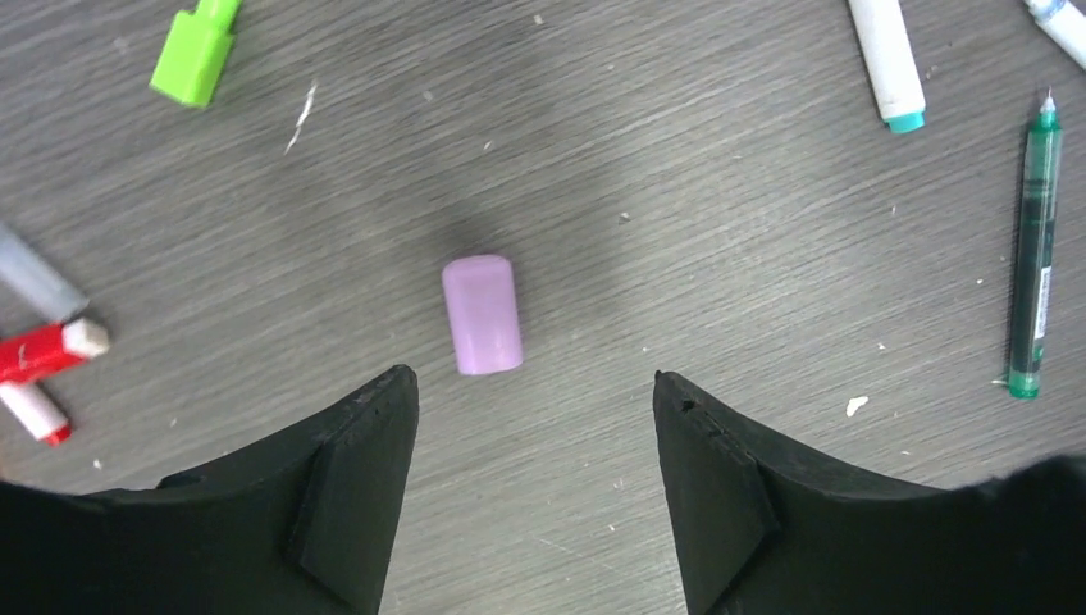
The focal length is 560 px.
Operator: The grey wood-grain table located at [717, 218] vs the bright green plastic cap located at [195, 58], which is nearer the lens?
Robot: The bright green plastic cap
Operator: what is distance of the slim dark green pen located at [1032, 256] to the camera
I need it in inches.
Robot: 8.1 inches
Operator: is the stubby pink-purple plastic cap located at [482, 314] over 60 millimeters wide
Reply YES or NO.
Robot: NO
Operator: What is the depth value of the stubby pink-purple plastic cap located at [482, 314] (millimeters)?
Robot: 188 millimeters
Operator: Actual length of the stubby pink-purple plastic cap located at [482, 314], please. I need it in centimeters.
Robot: 4.0 centimeters
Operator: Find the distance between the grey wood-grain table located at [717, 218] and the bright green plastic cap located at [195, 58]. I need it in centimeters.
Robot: 17.6 centimeters
